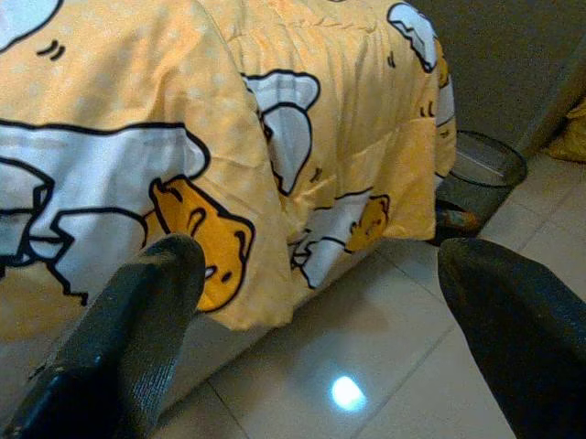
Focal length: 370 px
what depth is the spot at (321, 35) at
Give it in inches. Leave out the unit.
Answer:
18.6
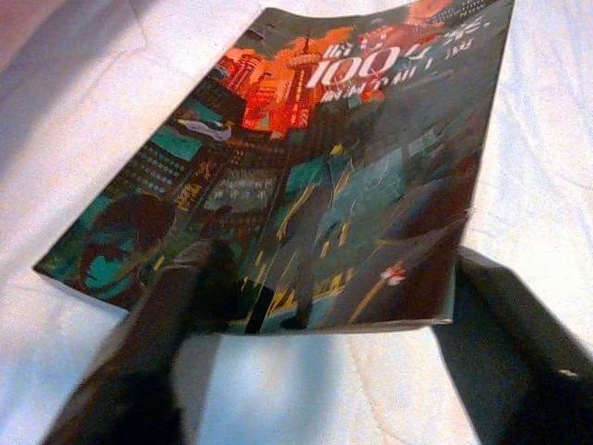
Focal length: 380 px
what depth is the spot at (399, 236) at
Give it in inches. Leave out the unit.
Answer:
3.3
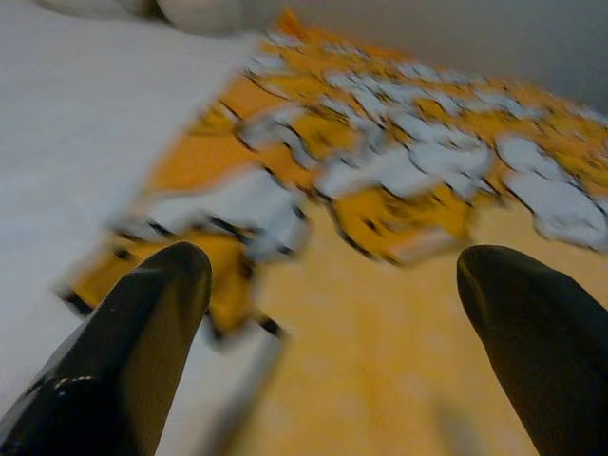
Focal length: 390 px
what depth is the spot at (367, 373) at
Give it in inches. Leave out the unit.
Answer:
7.3
